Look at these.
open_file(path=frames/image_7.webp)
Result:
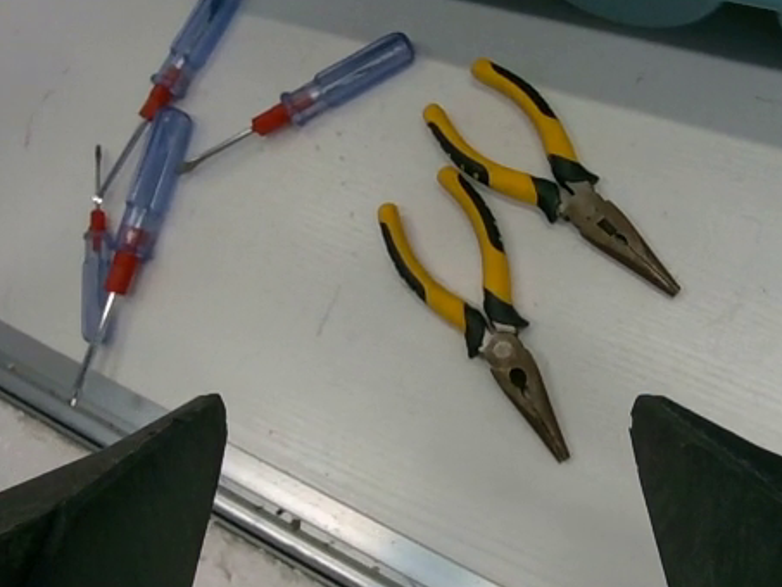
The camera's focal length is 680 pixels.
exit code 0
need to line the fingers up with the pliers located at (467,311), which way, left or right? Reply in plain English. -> From what I can see, right.
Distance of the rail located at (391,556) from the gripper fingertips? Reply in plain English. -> About 8.3 inches from the rail located at (391,556).
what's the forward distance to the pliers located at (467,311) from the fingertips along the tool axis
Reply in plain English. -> About 5.6 inches.
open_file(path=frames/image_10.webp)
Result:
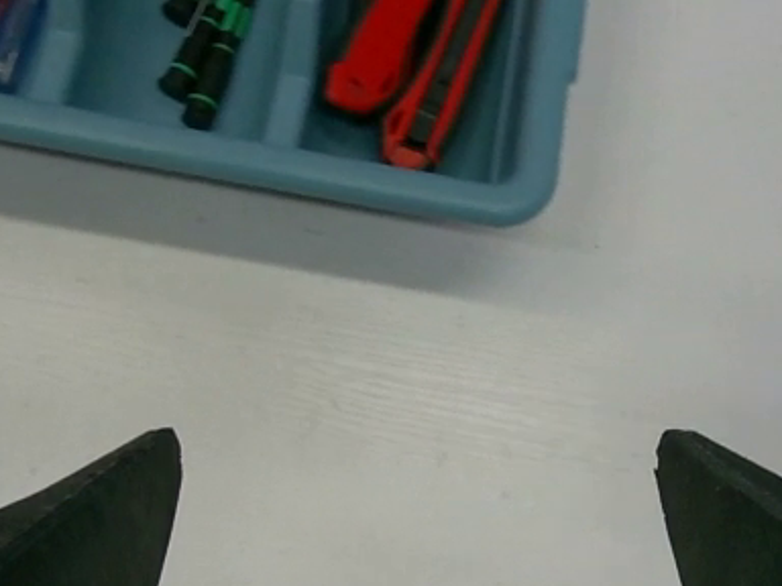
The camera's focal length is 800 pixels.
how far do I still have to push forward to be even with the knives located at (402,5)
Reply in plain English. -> 13.2 inches ahead.
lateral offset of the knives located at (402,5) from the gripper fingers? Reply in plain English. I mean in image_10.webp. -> That's 0.3 inches to the left.
